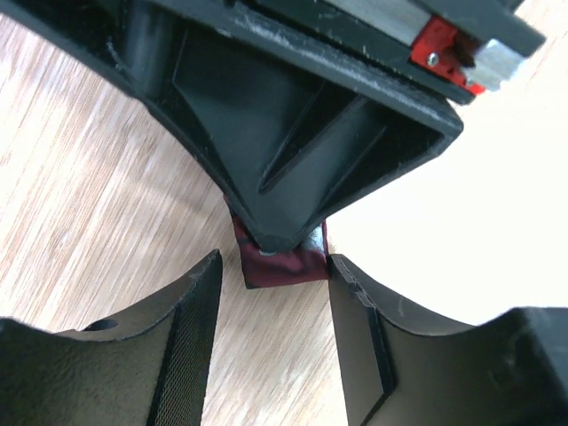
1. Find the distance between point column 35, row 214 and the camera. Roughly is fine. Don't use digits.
Fifteen centimetres
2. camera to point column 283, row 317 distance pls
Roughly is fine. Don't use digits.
Sixteen centimetres
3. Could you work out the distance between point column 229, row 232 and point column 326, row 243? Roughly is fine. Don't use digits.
Four centimetres
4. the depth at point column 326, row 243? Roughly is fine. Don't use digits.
Fourteen centimetres
